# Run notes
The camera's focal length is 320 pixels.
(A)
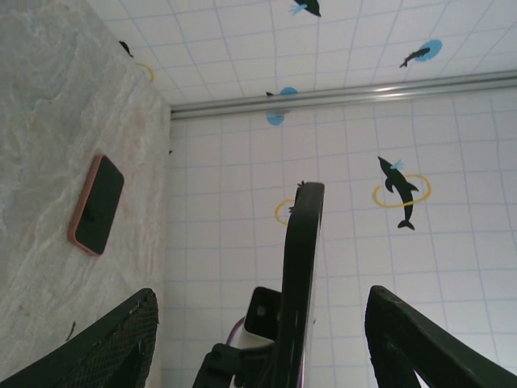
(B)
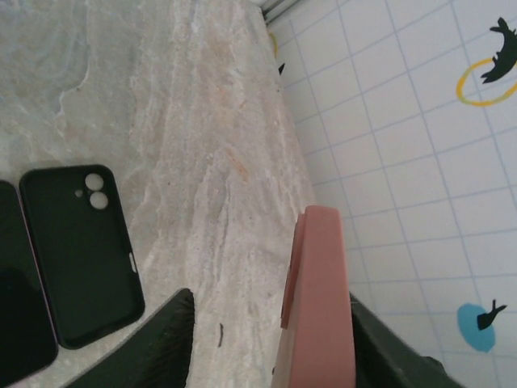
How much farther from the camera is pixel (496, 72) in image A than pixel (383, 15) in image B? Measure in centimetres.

22.4 cm

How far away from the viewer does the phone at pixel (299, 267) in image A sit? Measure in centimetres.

9.7 cm

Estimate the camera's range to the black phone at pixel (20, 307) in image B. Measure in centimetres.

22.8 cm

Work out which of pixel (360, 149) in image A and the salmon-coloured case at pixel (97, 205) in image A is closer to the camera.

the salmon-coloured case at pixel (97, 205) in image A

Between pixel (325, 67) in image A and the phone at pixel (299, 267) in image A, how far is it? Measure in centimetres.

70.9 cm

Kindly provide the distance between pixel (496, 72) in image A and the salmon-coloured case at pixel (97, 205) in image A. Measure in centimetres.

91.3 cm

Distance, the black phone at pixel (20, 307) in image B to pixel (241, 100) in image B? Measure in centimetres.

37.8 cm

